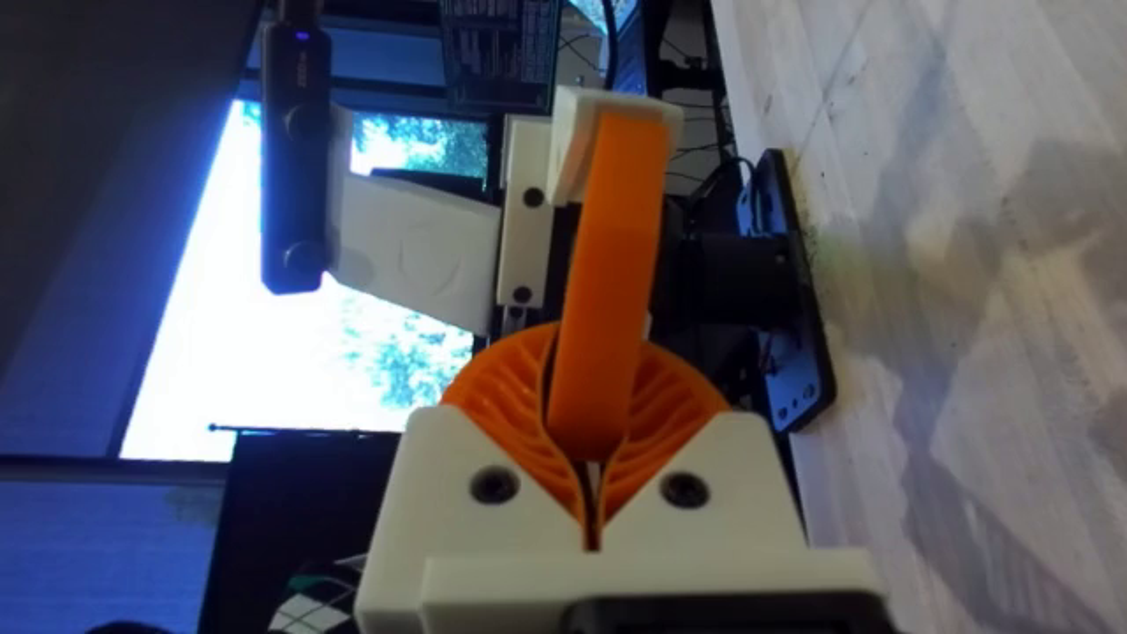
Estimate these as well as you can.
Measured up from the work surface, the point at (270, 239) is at thirty-one centimetres.
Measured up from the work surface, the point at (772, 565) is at sixteen centimetres.
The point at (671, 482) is sixteen centimetres above the work surface.
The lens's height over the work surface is twenty centimetres.
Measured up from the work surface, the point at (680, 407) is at sixteen centimetres.
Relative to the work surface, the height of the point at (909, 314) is zero centimetres.
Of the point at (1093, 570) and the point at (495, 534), the point at (1093, 570) is lower.
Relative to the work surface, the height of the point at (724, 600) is sixteen centimetres.
